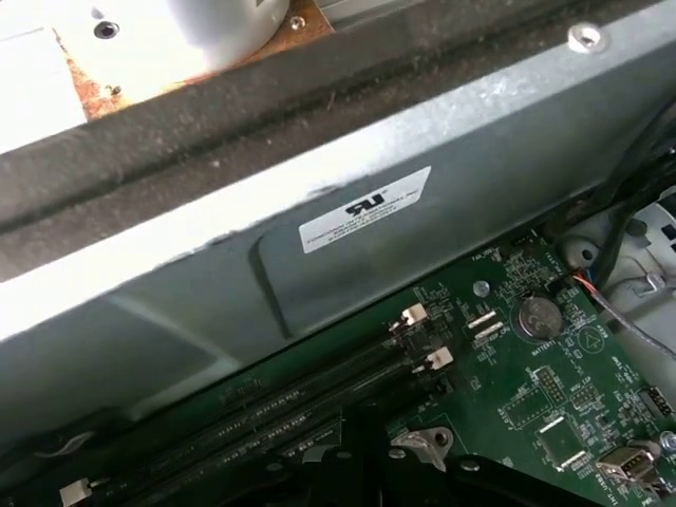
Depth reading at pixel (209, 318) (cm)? Approx. 10.6 cm
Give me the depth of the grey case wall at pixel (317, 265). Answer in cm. Approx. 10.7 cm
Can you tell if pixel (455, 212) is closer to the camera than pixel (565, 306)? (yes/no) Yes
